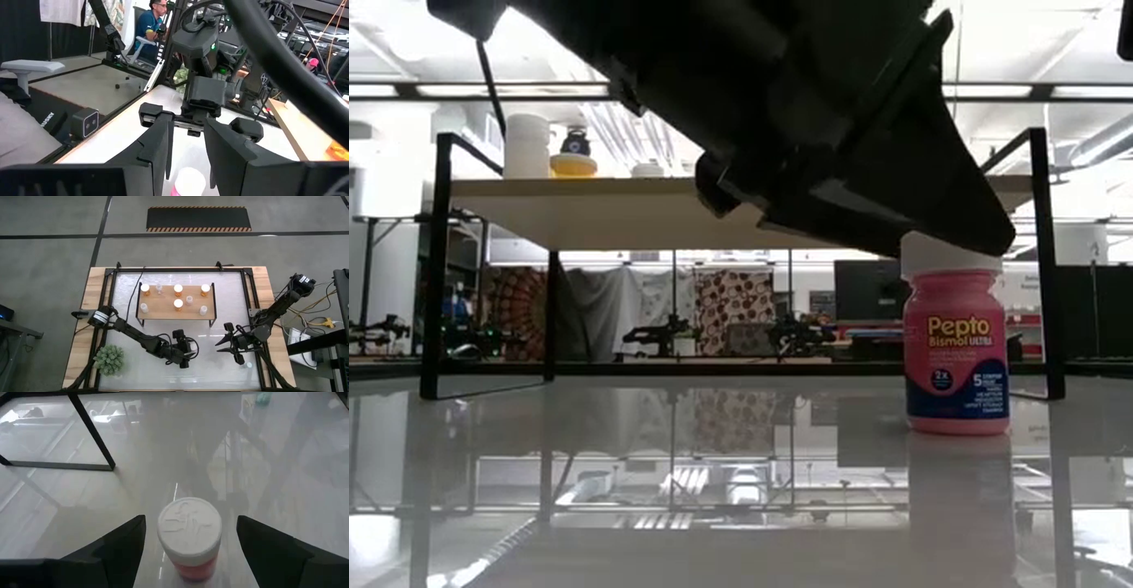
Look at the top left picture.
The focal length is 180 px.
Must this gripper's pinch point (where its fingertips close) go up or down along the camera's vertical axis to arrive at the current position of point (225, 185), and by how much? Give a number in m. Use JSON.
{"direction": "down", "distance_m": 0.021}

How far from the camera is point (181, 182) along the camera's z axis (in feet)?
0.777

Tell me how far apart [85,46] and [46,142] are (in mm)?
3443

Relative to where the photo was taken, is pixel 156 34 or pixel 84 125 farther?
pixel 156 34

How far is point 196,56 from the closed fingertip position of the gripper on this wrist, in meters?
0.161

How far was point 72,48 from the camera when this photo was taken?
3.260 metres

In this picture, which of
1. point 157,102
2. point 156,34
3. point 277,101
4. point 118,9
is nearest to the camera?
point 277,101

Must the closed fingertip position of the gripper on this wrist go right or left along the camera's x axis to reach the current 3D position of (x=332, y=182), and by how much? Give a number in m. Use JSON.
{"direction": "right", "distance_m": 0.022}

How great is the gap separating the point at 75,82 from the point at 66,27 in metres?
1.172

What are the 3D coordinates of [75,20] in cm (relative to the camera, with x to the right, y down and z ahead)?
(-174.2, -137.2, 312.3)

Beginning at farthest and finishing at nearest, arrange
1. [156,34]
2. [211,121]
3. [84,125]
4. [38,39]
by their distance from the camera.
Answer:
[38,39], [156,34], [84,125], [211,121]

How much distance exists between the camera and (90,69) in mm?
3198

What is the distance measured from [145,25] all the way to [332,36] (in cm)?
397.9

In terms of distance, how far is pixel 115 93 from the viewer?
2.569 meters

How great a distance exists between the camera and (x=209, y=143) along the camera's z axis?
0.097 meters

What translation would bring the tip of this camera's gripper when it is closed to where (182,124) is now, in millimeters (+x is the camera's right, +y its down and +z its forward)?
(4, 24, 165)

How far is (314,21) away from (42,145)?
494.1 cm

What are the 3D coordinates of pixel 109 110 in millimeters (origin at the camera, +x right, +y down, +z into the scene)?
(-774, 159, 2124)

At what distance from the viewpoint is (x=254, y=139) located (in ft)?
0.828

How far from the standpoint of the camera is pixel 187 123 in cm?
27.0

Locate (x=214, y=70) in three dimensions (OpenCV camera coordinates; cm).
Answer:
(7.2, -4.9, 31.6)

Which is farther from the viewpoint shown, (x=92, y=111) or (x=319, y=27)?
(x=319, y=27)

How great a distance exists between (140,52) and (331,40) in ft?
13.329

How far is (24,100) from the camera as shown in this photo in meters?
0.848

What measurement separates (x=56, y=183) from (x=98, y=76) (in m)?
3.200

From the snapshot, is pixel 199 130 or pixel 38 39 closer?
pixel 199 130

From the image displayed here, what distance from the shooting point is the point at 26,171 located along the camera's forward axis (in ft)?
0.109
